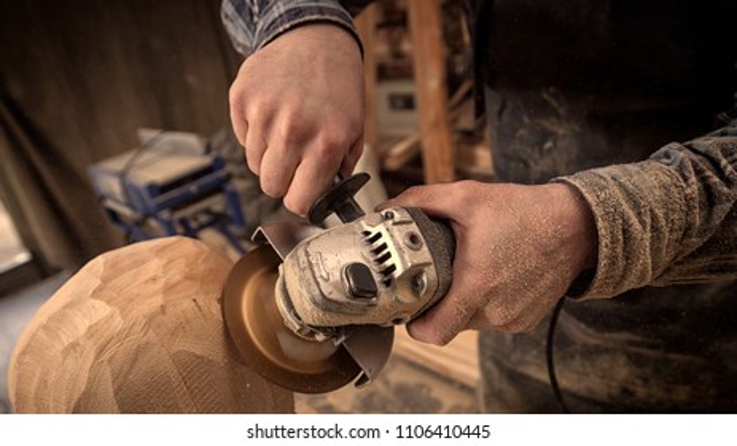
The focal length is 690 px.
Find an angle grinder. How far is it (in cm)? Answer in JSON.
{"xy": [335, 290], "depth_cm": 41.9}
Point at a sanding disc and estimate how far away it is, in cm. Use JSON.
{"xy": [274, 333], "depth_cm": 52.2}
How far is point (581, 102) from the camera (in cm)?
64.1
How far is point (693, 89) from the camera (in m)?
0.59
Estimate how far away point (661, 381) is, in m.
0.72
